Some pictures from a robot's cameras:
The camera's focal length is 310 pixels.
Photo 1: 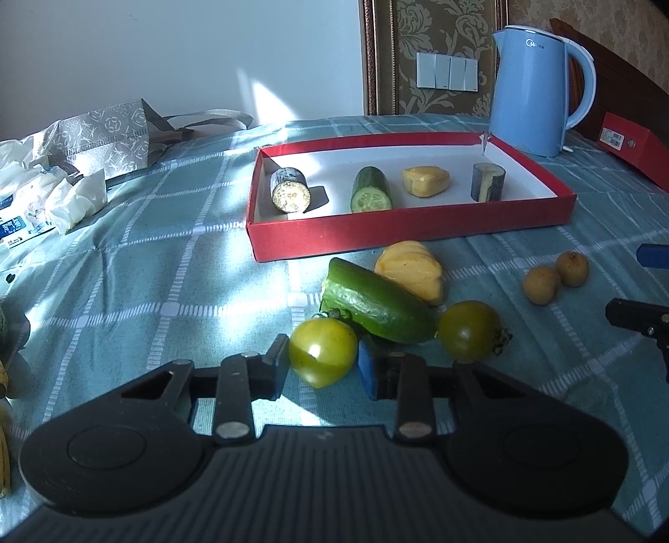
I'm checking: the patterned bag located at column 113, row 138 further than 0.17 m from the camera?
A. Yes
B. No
A
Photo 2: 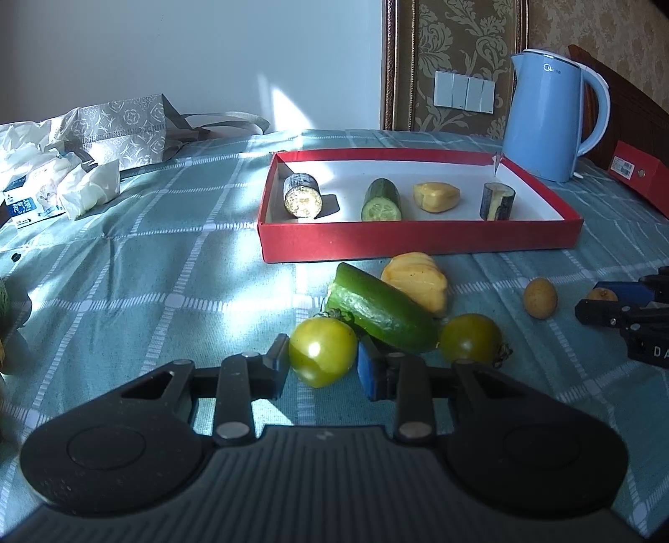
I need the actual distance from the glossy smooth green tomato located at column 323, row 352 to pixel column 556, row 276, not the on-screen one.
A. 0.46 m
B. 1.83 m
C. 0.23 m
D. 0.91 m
C
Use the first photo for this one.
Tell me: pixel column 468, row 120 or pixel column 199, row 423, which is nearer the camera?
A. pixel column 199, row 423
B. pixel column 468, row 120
A
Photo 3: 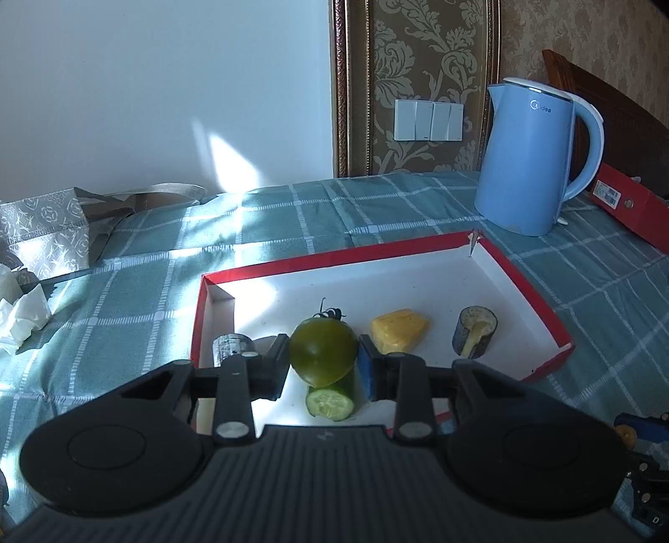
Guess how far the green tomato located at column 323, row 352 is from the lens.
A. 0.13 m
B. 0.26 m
A
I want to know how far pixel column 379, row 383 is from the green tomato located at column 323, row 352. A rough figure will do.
0.04 m
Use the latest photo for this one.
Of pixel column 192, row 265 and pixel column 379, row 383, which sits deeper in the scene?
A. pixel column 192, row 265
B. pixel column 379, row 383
A
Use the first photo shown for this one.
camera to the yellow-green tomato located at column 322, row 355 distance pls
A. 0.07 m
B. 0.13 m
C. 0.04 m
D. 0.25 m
B
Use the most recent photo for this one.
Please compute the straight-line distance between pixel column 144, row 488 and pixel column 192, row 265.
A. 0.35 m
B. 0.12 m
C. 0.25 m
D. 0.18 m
A
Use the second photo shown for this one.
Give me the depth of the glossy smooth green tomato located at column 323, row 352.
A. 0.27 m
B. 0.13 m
B
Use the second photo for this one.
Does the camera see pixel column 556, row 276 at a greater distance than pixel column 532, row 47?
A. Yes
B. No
B
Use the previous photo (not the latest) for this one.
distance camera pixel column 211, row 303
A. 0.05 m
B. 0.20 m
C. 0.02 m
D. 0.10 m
B
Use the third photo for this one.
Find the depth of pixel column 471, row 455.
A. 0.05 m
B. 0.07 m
A
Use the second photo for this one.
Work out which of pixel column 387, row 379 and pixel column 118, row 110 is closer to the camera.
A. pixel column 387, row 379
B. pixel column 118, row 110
A
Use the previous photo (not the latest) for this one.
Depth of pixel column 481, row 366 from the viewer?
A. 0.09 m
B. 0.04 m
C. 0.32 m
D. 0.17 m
A
